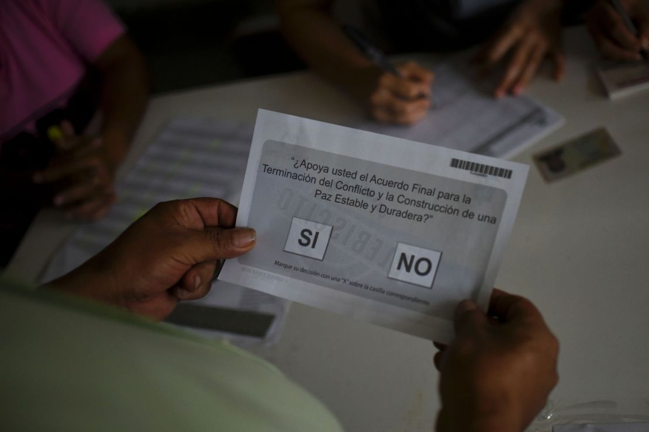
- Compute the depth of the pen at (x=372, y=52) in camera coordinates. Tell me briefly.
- Depth: 64.7cm.
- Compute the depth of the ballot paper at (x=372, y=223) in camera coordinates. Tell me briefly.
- Depth: 40.0cm.
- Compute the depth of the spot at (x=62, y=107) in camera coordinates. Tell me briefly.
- Depth: 71.0cm.
